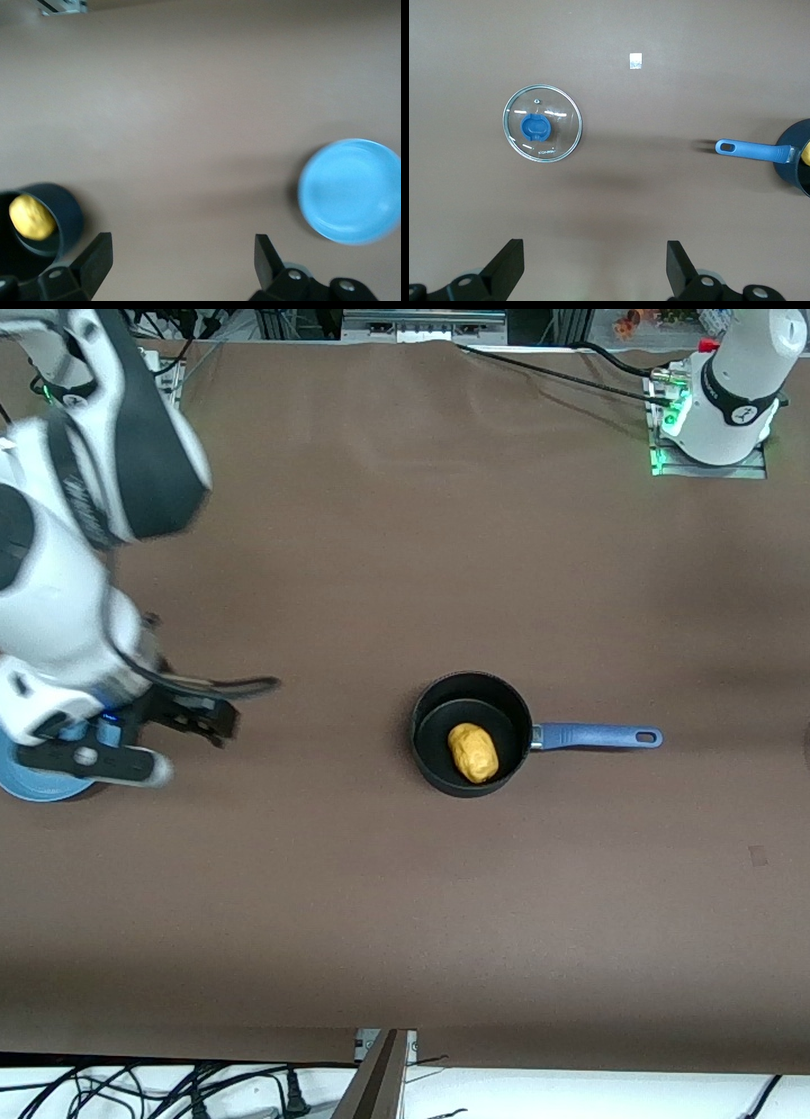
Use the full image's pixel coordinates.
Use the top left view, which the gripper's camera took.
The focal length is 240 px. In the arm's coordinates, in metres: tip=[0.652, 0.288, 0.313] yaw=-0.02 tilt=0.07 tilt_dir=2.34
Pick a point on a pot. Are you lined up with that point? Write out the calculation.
Pot: pixel (66, 210)
Where the gripper would land: (203, 171)
Gap right in the image ≈ -0.255 m
Gap up in the image ≈ -0.065 m
Image right, in the arm's axes = (cos(yaw), sin(yaw)) = (cos(-0.02), sin(-0.02)) = (1.000, -0.020)
Image up, in the arm's axes = (-sin(yaw), cos(yaw)) = (0.020, 1.000)
Move = gap right × image right + gap up × image up = -0.255 × (1.000, -0.020) + (-0.065) × (0.020, 1.000) = (-0.256, -0.060) m
Target = tip + move = (0.652, 0.288) + (-0.256, -0.060) = (0.396, 0.228) m
Length of the move = √((-0.256)² + (-0.060)²) = 0.263 m
Lined up (within 0.02 m)? 0.263 ≥ 0.02, so no
